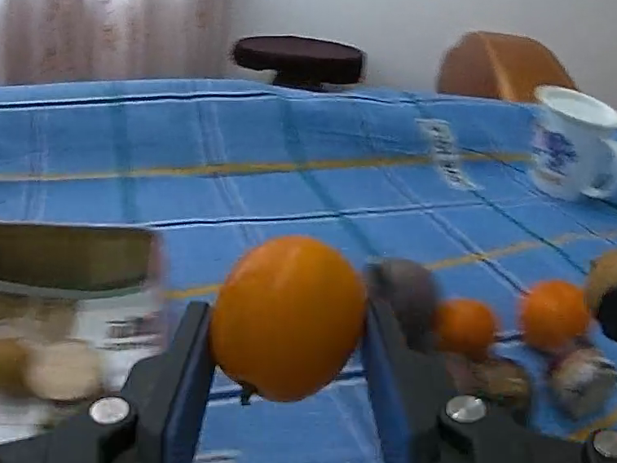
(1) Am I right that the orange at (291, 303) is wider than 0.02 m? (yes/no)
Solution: yes
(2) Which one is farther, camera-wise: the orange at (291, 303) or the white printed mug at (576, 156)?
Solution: the white printed mug
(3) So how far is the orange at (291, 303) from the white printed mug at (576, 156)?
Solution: 44.4 cm
